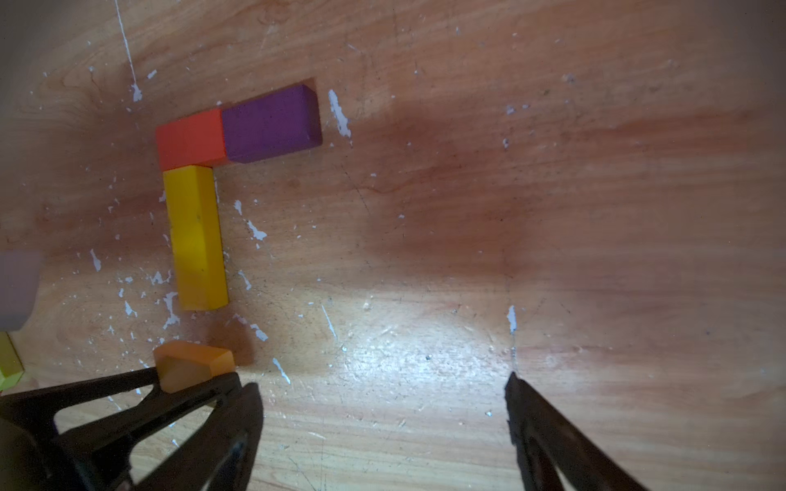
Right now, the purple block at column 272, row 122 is 14.5 cm from the gripper tips.
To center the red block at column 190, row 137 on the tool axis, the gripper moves 12.8 cm to the left and 6.3 cm up.
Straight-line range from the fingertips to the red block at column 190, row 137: 18.9 cm.
